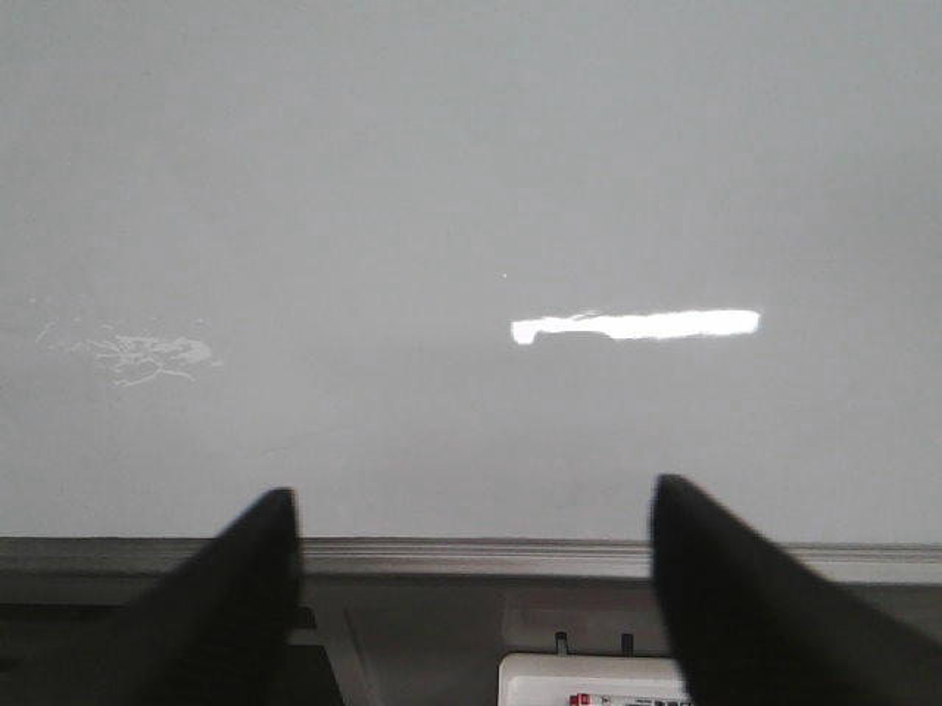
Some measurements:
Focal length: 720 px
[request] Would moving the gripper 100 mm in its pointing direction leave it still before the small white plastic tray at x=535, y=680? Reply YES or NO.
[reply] YES.
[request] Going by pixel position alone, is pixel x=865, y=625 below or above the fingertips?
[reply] Below.
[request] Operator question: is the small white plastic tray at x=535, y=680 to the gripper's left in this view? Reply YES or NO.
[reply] NO.
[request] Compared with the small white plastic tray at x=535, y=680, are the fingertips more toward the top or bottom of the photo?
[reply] Top.
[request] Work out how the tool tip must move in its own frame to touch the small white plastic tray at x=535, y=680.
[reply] 38 mm to the right / 280 mm down / 241 mm forward.
